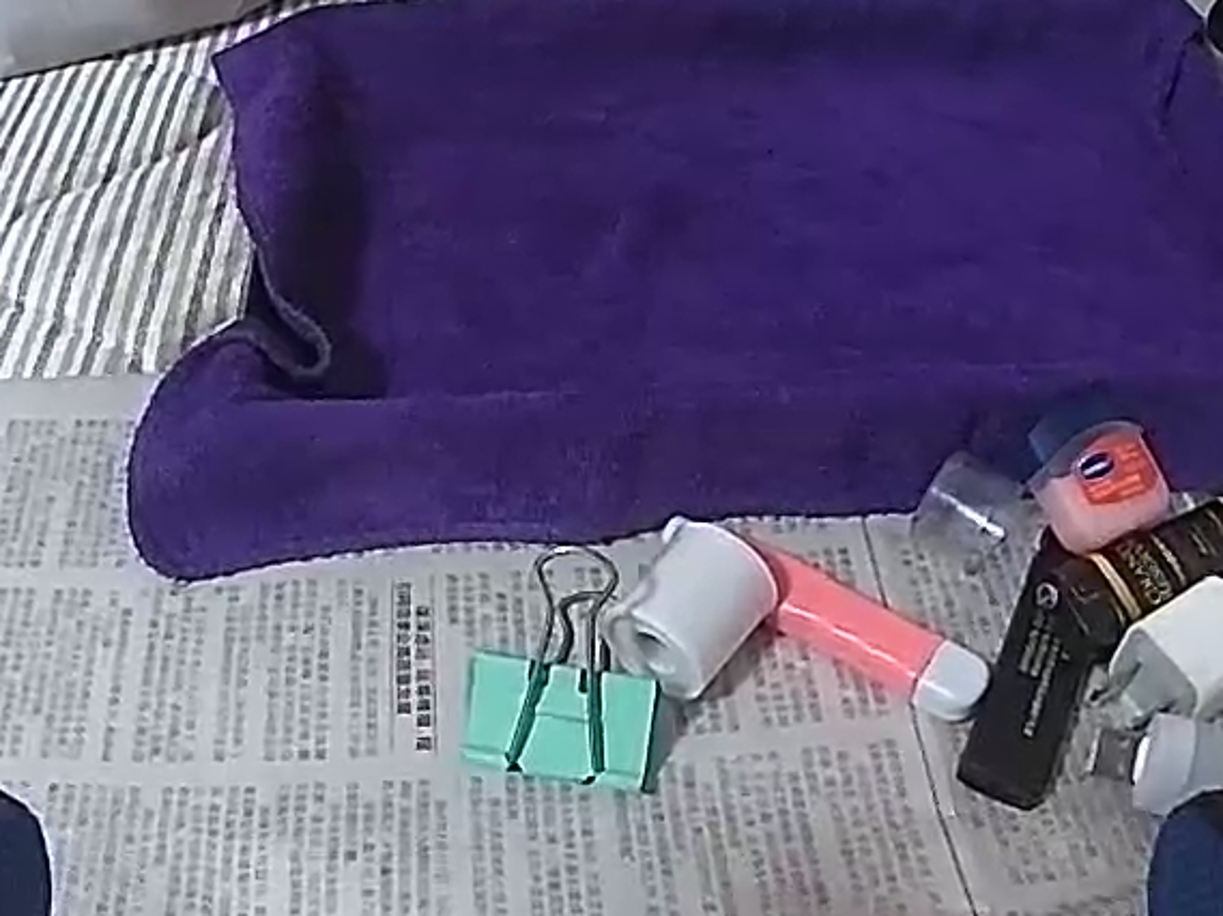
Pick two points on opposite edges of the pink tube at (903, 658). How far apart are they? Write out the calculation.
Physical size ≈ 5.5 cm
Edge pixels: (774, 589), (979, 698)
Size in pixels = √((979 − 774)² + (698 − 589)²) = 232 px
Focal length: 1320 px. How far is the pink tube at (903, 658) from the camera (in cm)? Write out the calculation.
Depth = focal length × physical size ÷ size in pixels = 1320 × 5.5 ÷ 232 = 31.3 cm
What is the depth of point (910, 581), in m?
0.329
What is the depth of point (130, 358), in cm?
38.8
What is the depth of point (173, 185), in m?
0.444
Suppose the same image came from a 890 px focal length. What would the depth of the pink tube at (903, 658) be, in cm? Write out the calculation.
Depth = focal length × physical size ÷ size in pixels = 890 × 5.5 ÷ 232 = 21.1 cm
